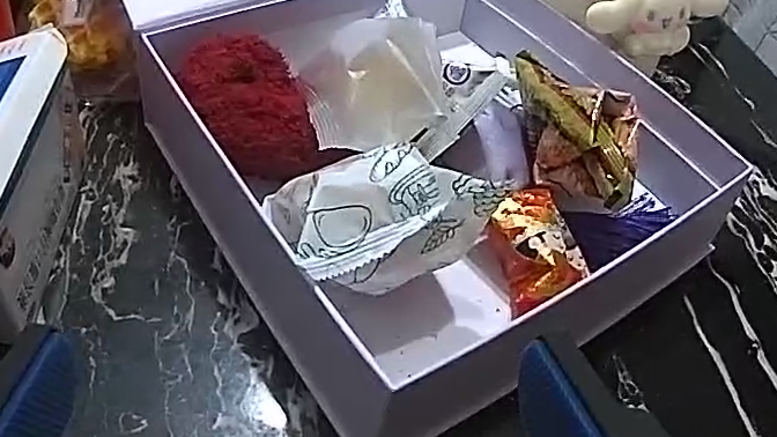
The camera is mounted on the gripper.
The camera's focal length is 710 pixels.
Moving the red scrubber only sideways to close the gap with the white snack wrapper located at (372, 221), does it go right or left? Answer in JSON. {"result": "right"}
If the red scrubber must end up exactly halfway across the photo, which way does it travel, right or left? Answer in JSON. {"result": "right"}
After turning the picture upside down, would the red scrubber end up nearer the bottom edge than the white snack wrapper? Answer in JSON. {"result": "yes"}
